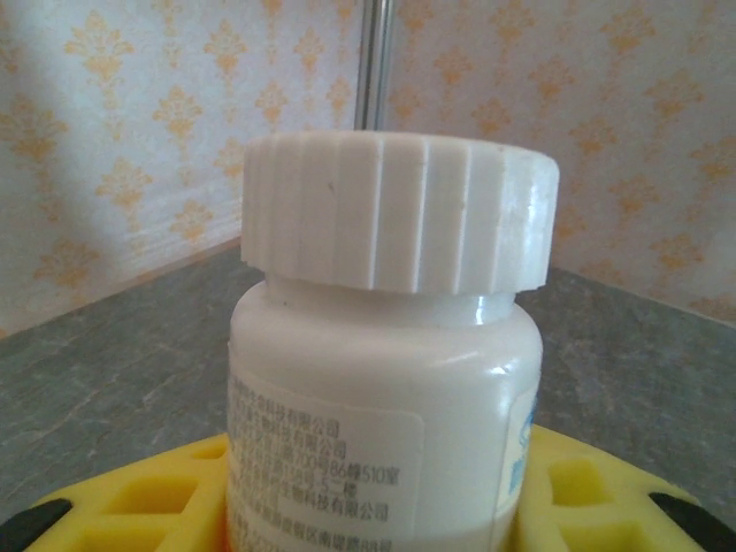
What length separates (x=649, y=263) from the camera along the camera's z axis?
609 mm

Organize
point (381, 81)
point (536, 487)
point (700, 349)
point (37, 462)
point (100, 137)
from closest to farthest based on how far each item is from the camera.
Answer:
point (536, 487)
point (37, 462)
point (100, 137)
point (700, 349)
point (381, 81)

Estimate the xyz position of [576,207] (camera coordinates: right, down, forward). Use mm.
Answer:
(302, -98, 634)

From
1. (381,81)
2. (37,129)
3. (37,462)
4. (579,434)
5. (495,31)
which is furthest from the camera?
(381,81)

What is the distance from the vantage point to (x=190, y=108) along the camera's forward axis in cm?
48.7

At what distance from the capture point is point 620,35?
53.7cm

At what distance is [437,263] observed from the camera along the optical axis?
0.150 ft

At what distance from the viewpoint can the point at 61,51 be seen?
14.56 inches

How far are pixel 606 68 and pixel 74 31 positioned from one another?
57.6cm

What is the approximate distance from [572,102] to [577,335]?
12.60 inches

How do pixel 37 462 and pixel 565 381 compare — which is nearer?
pixel 37 462

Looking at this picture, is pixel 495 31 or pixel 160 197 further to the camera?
pixel 495 31

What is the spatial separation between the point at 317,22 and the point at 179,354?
0.472 m

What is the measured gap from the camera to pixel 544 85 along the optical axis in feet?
1.970

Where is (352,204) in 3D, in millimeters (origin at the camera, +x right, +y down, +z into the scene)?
(-1, -7, 45)

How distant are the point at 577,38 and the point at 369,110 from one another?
311 millimetres

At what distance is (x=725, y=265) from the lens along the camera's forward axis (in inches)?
22.14

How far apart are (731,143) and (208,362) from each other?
0.615 metres

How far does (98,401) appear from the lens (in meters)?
0.332

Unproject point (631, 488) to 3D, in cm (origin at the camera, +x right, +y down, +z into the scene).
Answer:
(3.7, 2.9, 6.1)

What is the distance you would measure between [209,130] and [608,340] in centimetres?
49.0

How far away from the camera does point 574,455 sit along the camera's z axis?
6.9 cm

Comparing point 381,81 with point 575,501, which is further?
point 381,81
